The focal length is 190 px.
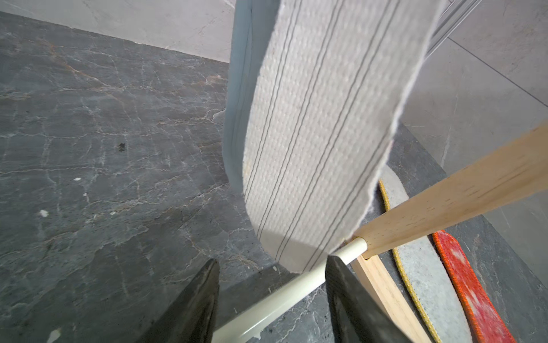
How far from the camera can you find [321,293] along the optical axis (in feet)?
0.547

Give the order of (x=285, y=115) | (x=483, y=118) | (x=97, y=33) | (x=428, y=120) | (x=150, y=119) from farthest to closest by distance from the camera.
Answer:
(x=428, y=120) → (x=483, y=118) → (x=97, y=33) → (x=150, y=119) → (x=285, y=115)

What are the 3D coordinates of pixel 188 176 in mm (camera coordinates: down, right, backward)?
(11, -79, -178)

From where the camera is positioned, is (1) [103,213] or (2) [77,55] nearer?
(1) [103,213]

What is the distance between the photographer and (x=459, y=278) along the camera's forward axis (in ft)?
0.789

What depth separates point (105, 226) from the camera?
133 millimetres

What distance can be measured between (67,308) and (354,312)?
5.91 inches

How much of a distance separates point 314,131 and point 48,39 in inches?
12.19

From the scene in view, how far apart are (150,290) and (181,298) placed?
0.083 meters

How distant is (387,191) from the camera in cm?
27.6

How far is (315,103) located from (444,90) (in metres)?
0.614

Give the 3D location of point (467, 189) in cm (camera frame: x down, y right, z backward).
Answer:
(1.6, 12.8, -12.5)

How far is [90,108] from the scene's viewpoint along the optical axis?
0.178 m

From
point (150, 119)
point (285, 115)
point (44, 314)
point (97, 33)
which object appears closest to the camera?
point (285, 115)

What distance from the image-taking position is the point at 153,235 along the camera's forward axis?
14.1cm

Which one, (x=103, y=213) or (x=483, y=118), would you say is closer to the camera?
(x=103, y=213)

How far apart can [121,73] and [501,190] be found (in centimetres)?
34.2

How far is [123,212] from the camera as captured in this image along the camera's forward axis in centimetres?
14.2

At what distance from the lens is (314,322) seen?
5.97 inches

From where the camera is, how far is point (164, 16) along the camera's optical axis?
27.2 centimetres

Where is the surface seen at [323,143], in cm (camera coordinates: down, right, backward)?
(-0.7, 1.7, -6.6)

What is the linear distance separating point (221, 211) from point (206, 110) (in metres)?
0.126

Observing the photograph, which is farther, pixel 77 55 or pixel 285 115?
pixel 77 55
